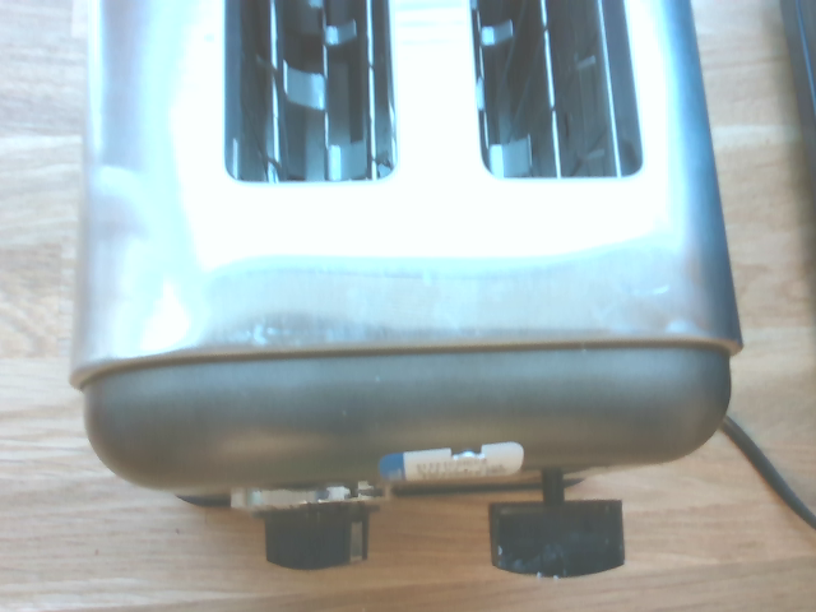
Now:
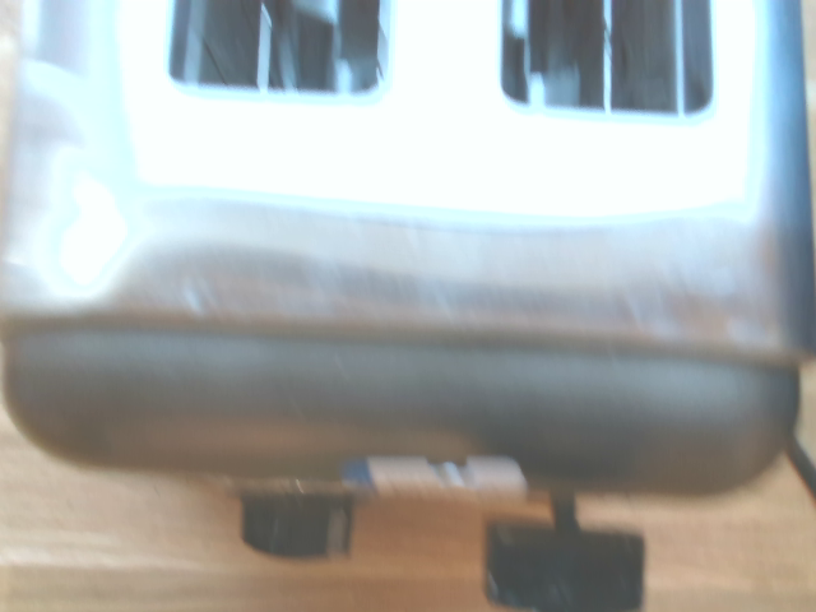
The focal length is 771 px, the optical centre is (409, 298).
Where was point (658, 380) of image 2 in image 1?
[621, 370]
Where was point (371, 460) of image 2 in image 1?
[406, 455]
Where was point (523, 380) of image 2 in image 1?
[519, 379]
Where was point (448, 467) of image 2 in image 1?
[466, 455]
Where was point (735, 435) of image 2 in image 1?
[683, 408]
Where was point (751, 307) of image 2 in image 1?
[685, 308]
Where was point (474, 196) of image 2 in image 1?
[469, 241]
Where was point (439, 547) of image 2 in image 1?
[439, 555]
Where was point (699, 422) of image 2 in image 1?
[655, 400]
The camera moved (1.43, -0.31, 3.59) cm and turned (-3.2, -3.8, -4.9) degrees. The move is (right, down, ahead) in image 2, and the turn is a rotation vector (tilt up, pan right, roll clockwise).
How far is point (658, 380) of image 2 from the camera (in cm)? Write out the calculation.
In image 1: (621, 370)
Lens distortion: small
Without the rotation = (621, 370) rotated by (3.2, 3.8, 4.9) degrees = (671, 348)
Parallax in y = 348 - 380 = -32 px
Pixels from centre = 348 - 298 = 50 px
Depth = (focal length * move down - pixels from centre * move ahead) / parallax = (771 * (-0.31) - 50 * 3.59) / (-32) = (-239.01 - 179.5) / (-32) = -418.51 / (-32) = 13.1 cm
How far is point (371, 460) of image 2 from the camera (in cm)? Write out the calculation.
In image 1: (406, 455)
Lens distortion: small
Without the rotation = (406, 455) rotated by (3.2, 3.8, 4.9) degrees = (445, 412)
Parallax in x = 445 - 371 = 74 px
Pixels from centre = 445 - 409 = 36 px
Depth = (focal length * move right - pixels from centre * move ahead) / parallax = (771 * 1.43 - 36 * 3.59) / 74 = (1102.53 - 129.24) / 74 = 973.29 / 74 = 13.2 cm
